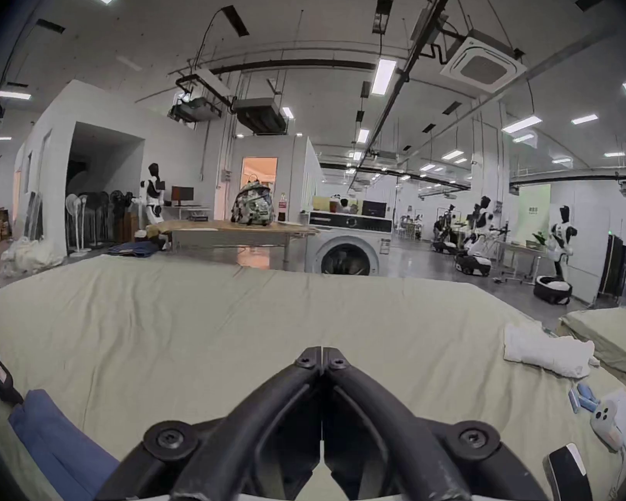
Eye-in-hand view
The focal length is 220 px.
which nearer pixel <131, 212> or pixel <382, 382>	Pixel <382, 382>
closer one (pixel <338, 190>, pixel <283, 223>)	Pixel <283, 223>
pixel <313, 126> range from camera	7.51 m
distance camera to pixel <375, 264>	1.51 m
range pixel <131, 212> to pixel <382, 382>	5.39 m
